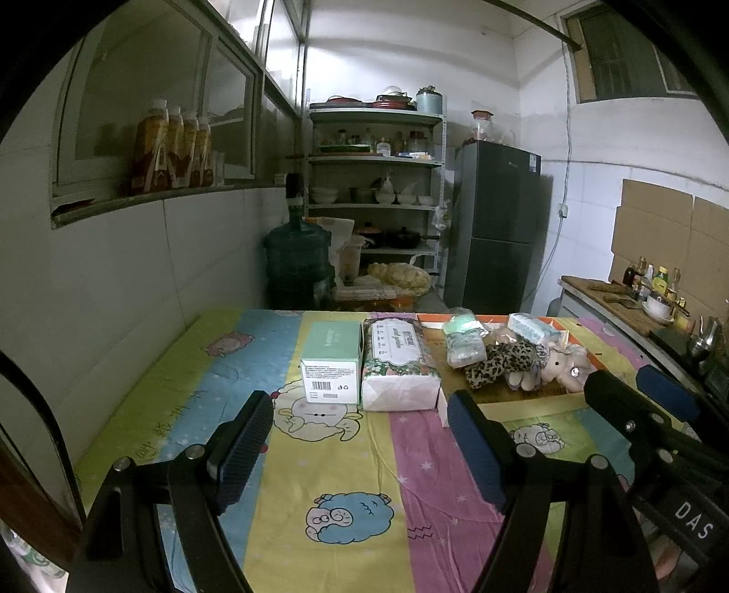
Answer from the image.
**Question:** Determine the additional camera distance of the spot at (x=523, y=272) over the spot at (x=305, y=253).
**Answer:** 0.95 m

**Question:** The spot at (x=471, y=264) is how far from the camera?
**Answer:** 1.91 m

**Question:** Find the depth of the spot at (x=537, y=434).
**Answer:** 0.26 m

**Question:** Where along the depth axis is the spot at (x=442, y=211), counting from the camera?
**Answer:** 1.86 m

**Question:** distance camera the spot at (x=284, y=522)
**Answer:** 0.18 m

